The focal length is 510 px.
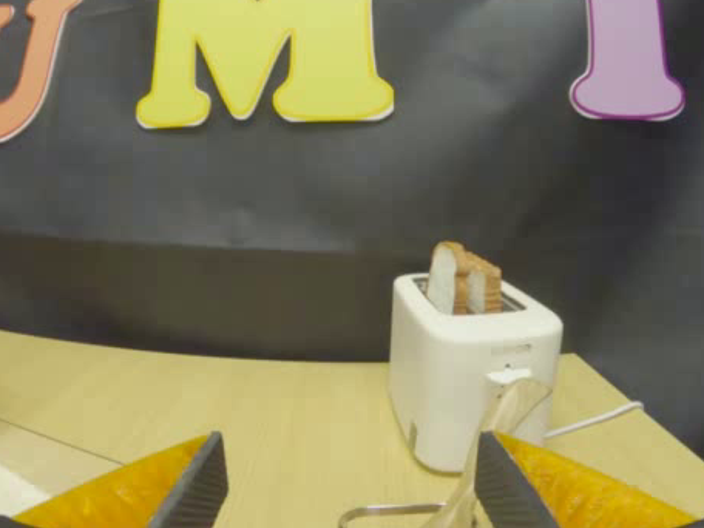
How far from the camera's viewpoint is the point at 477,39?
515mm

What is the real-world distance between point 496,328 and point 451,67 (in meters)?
0.34

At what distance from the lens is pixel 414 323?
423 millimetres

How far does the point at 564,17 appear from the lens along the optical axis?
0.48 metres

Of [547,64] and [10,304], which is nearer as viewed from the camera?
[547,64]

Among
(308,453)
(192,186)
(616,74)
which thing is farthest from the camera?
(192,186)

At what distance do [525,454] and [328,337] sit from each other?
0.52 m

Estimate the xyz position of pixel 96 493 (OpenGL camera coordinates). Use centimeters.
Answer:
(-6.1, -6.2, -9.9)

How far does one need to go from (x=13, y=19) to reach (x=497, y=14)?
76.5cm

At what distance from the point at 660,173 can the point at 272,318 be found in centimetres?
52.0

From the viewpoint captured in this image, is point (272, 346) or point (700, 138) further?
point (272, 346)

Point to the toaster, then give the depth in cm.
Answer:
(473, 368), 36.1 cm

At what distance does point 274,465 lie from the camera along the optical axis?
1.343 feet

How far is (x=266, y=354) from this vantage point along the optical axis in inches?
26.10

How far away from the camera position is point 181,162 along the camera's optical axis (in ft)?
2.00

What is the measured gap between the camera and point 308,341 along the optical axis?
0.65 m

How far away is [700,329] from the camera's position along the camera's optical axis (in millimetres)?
533

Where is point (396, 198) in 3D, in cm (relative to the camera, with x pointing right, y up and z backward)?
(5.1, 8.5, -57.3)
